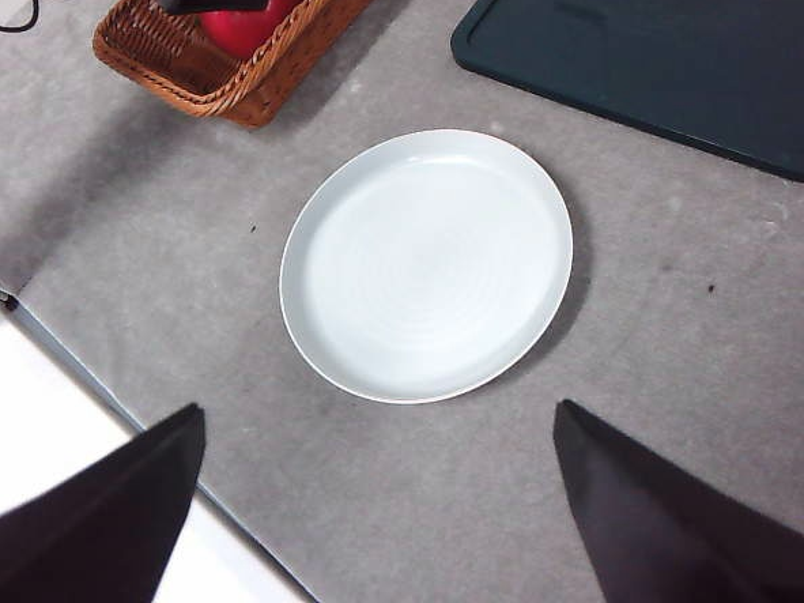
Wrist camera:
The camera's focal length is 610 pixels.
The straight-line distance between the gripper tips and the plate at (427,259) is 0.273m.
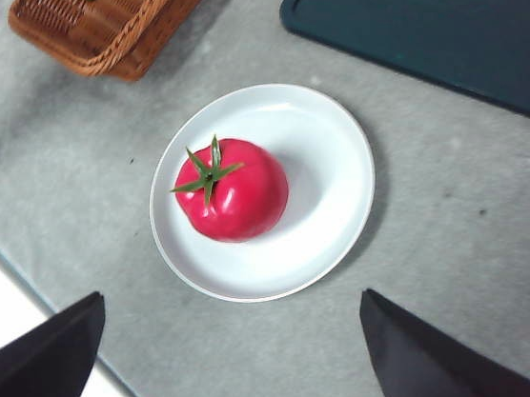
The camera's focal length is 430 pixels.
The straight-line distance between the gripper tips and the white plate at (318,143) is 0.251m.
